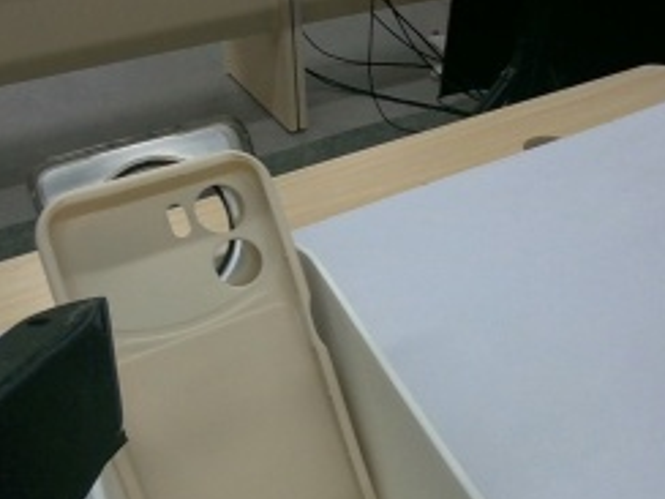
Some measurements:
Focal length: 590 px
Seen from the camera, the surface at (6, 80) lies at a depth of 145 centimetres.
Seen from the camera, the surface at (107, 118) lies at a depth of 203 centimetres.
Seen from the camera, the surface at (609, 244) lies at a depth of 39 centimetres.
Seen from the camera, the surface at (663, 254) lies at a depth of 38 centimetres.
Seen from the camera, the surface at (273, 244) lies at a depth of 22 centimetres.
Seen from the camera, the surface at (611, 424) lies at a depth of 28 centimetres.
